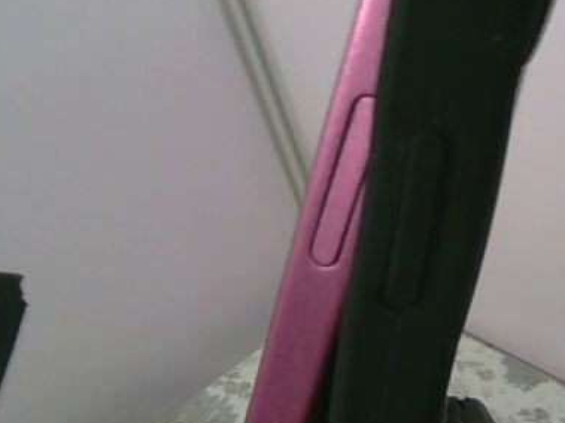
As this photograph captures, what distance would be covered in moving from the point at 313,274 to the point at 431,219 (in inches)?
0.62

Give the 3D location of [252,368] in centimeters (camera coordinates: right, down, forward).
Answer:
(-3.3, 19.0, 79.3)

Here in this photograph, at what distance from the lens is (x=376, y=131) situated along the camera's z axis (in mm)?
56

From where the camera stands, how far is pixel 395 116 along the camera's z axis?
0.176ft

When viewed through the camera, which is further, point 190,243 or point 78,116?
point 190,243

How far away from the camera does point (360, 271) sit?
0.06 meters

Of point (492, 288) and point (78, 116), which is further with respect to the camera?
point (78, 116)

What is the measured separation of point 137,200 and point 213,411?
0.25m

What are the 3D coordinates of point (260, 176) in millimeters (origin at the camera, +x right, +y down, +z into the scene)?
(-25, -44, 827)

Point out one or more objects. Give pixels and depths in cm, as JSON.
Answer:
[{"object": "phone case", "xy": [440, 148], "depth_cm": 5.3}]

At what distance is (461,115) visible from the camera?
2.04 inches

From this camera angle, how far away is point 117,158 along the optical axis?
0.73 meters

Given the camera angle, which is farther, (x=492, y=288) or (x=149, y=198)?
(x=149, y=198)

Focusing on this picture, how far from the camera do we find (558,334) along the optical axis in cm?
58.2

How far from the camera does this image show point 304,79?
73.2 cm

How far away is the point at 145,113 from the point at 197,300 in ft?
0.79

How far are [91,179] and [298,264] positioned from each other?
0.68m

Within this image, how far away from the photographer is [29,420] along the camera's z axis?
0.76 meters
